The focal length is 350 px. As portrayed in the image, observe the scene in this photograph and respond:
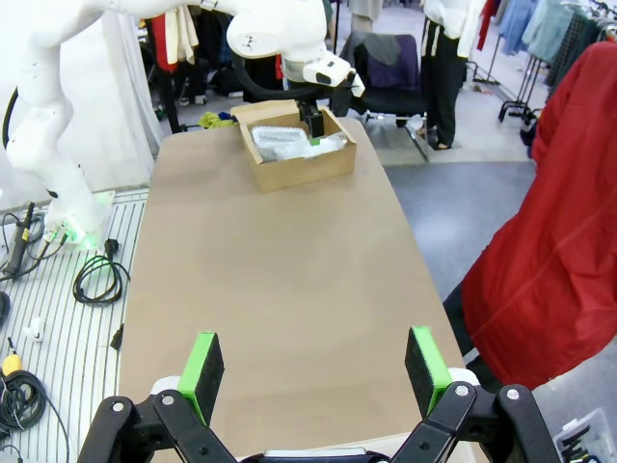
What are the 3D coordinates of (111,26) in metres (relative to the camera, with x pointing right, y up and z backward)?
(-0.992, 1.069, -1.330)

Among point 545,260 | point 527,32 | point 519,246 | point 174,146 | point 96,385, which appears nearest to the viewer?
point 545,260

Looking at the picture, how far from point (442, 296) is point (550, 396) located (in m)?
0.806

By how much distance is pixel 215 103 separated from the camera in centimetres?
282.1

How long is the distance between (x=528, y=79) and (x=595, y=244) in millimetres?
3521

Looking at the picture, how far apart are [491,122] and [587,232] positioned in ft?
9.804

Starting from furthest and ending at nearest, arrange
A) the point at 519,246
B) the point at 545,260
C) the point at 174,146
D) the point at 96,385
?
the point at 174,146 > the point at 96,385 > the point at 519,246 > the point at 545,260

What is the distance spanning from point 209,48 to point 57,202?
126.8 centimetres

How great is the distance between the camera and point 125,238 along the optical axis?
887 mm

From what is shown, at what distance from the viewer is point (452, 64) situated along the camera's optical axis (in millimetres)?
2096

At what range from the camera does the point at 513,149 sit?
8.604 ft

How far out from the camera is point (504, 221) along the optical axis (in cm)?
206.3

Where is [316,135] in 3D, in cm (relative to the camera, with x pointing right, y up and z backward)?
(1.7, 21.8, -71.5)

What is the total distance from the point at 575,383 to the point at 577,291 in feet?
4.839

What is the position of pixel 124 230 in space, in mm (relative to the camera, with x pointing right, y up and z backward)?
(-523, 26, -906)

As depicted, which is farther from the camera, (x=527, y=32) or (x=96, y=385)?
(x=527, y=32)

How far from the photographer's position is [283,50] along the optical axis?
0.582m

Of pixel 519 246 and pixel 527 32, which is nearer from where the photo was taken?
pixel 519 246

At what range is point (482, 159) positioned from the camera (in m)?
2.483

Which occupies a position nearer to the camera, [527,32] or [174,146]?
[174,146]

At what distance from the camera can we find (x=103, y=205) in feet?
3.104

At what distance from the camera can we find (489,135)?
8.924ft

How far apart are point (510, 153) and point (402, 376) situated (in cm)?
273.4
